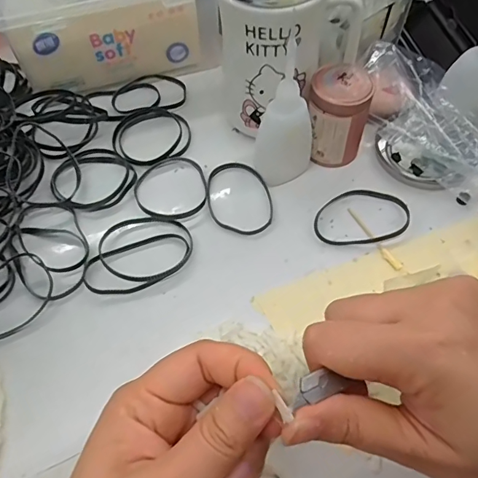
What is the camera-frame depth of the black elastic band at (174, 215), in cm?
34.8
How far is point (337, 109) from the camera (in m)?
0.324
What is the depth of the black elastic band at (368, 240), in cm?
33.2
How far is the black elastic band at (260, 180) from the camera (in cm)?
34.2
